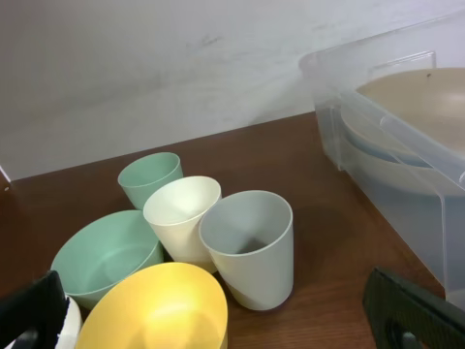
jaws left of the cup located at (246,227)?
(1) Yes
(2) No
1
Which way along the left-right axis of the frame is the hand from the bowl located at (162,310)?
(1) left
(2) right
2
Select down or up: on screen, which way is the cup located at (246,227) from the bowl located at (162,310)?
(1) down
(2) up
2
